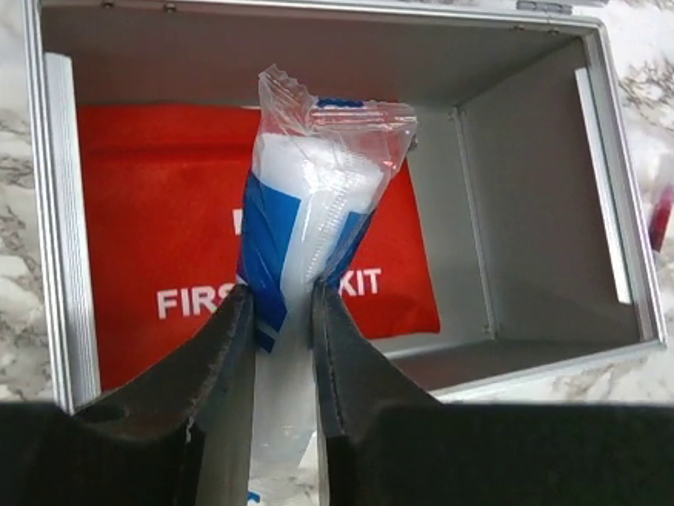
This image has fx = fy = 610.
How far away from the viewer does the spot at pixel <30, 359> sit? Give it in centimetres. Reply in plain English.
The spot at pixel <30, 359> appears at a camera distance of 27.8cm.
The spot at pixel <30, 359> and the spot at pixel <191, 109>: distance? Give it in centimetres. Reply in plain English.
In the real scene, the spot at pixel <30, 359> and the spot at pixel <191, 109> are separated by 14.3cm, point to point.
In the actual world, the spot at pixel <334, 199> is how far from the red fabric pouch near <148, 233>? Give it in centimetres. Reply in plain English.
The distance separating the spot at pixel <334, 199> and the red fabric pouch near <148, 233> is roughly 17.2cm.
